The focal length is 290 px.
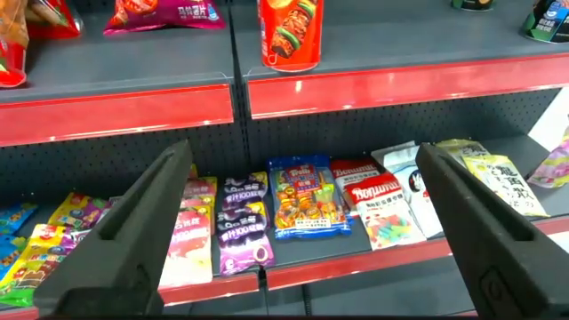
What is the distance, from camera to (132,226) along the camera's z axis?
0.081m

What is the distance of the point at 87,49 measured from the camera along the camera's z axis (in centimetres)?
36.8

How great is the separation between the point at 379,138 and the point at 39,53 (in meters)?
0.725

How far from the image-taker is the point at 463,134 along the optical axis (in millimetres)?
843

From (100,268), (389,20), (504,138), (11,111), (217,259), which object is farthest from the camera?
(504,138)

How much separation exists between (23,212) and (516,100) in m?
1.314

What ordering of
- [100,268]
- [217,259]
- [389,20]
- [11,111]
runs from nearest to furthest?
[100,268]
[11,111]
[389,20]
[217,259]

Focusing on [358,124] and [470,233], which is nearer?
[470,233]

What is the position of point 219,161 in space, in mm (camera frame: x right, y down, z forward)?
(-177, -10, 752)

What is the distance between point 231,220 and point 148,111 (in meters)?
0.407

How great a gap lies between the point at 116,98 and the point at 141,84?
1.10 inches

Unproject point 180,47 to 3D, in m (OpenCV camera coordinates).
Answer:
(-0.133, -0.148, 0.359)

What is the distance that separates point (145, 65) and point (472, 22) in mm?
450

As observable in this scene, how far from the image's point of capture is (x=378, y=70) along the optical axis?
0.996ft

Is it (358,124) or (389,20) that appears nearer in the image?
(389,20)

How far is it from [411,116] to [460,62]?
474 mm

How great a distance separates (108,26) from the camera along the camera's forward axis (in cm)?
40.8

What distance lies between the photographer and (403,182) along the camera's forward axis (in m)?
0.689

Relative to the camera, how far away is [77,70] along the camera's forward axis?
314mm

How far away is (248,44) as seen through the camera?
35.7 cm

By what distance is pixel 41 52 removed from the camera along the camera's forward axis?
0.362 m

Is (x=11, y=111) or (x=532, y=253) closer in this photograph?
(x=532, y=253)

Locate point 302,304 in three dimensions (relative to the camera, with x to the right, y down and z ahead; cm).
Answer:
(4.9, 44.1, 91.2)
